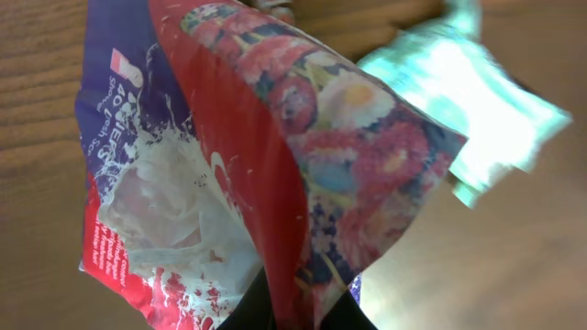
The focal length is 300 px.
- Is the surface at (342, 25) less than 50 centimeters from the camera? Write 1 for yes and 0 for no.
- 1
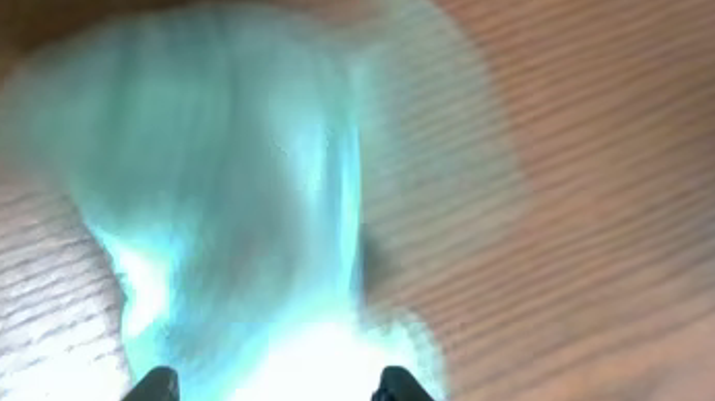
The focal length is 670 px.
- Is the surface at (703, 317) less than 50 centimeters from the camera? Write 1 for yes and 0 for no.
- 1
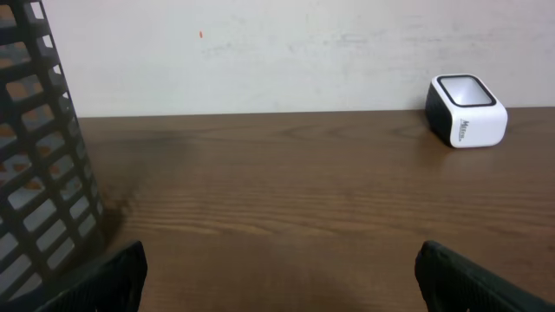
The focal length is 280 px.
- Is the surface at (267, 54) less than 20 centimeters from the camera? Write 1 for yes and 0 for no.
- 0
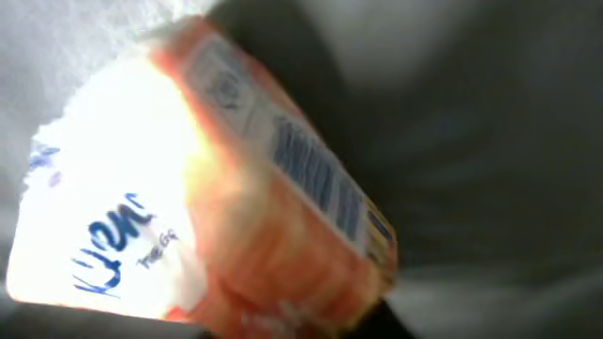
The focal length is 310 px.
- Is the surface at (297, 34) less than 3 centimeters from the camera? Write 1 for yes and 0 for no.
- 0
